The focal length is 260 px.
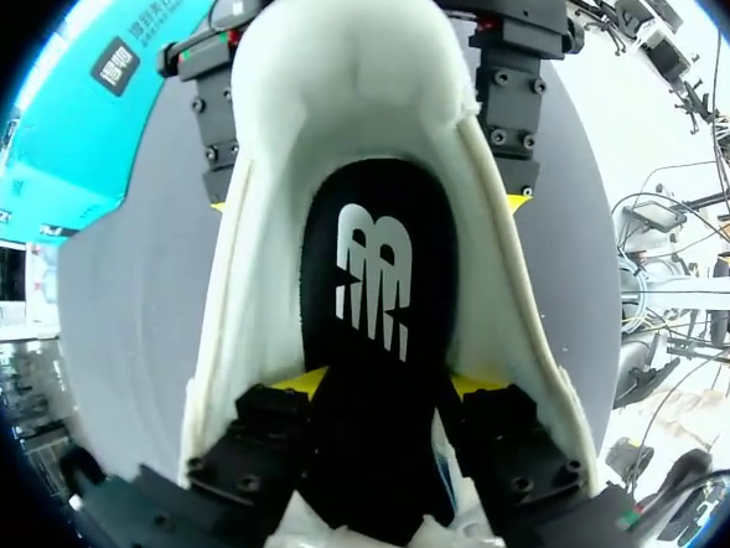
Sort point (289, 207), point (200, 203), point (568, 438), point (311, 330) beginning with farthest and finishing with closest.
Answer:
point (200, 203) → point (311, 330) → point (289, 207) → point (568, 438)

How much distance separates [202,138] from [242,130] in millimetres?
44

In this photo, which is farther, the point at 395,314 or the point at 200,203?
the point at 200,203

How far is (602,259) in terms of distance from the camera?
12.6cm

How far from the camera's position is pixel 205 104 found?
0.211ft

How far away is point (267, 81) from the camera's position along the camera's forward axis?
0.043 meters

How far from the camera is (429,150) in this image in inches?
2.74

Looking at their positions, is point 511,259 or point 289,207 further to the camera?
point 289,207

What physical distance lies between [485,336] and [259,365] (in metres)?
0.081

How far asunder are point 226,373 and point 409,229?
0.258 ft

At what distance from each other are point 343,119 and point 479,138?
1.49 inches

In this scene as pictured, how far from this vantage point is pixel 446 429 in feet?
0.253

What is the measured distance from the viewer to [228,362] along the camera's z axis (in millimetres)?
65

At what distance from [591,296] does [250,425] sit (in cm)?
19.9

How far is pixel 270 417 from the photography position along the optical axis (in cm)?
6.9

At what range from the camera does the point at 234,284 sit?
2.50 inches

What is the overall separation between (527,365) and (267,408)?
83 millimetres

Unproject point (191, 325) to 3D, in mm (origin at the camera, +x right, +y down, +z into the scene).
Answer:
(-117, 34, 145)

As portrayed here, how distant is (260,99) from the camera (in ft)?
0.151

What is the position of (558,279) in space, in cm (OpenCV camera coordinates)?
(11.8, 0.3, 12.9)

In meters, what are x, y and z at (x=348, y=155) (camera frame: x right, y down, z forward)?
(-0.006, -0.042, 0.086)

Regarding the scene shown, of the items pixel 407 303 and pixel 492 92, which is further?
pixel 407 303

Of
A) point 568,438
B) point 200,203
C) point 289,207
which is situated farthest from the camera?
point 200,203
